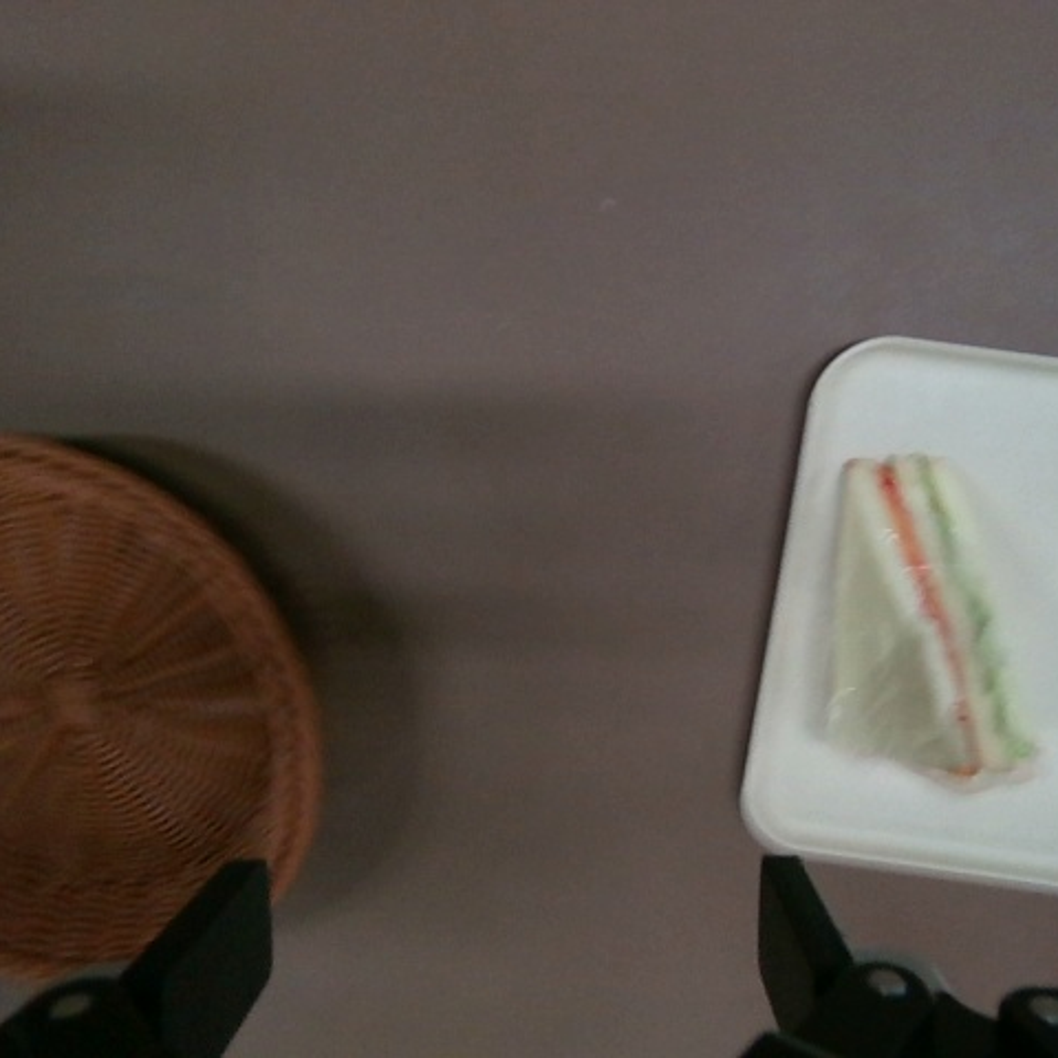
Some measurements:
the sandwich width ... 8 cm.
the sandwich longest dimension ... 16 cm.
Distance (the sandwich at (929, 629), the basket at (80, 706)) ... 44 cm.
